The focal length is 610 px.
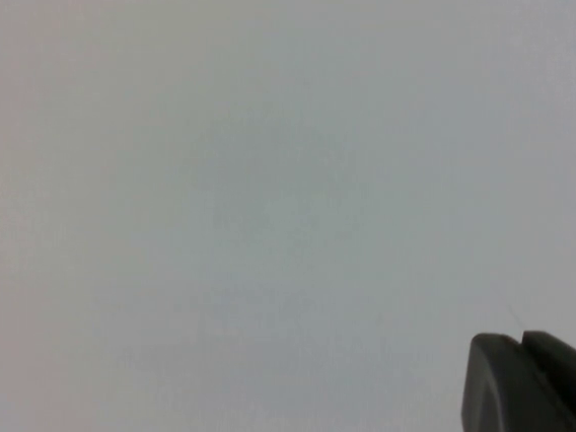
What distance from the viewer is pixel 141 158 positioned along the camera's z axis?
39.4cm

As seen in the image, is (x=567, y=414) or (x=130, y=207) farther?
(x=130, y=207)

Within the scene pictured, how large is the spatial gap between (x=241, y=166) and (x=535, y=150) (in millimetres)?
188

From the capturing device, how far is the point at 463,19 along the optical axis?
396 millimetres

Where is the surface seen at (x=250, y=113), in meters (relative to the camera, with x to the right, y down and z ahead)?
(-0.024, -0.066, 0.395)

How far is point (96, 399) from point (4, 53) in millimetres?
230

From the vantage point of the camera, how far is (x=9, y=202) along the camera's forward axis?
393 mm

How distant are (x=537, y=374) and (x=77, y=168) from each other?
350 millimetres

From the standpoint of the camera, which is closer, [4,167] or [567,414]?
[567,414]

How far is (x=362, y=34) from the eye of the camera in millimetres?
396

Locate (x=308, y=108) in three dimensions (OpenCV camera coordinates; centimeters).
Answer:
(1.3, -7.0, 39.5)

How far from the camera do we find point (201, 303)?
39.7 centimetres

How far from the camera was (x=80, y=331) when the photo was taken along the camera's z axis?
1.302 ft

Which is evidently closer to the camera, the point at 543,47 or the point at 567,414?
the point at 567,414

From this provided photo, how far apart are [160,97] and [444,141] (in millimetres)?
184

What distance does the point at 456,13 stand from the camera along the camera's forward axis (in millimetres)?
396

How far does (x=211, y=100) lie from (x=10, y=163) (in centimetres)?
13.5

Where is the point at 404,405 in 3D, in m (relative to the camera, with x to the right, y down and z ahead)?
(0.075, 0.123, 0.401)

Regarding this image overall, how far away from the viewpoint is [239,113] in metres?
0.395

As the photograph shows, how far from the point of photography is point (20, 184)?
0.393 metres

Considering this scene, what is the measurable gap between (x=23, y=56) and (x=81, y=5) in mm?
49
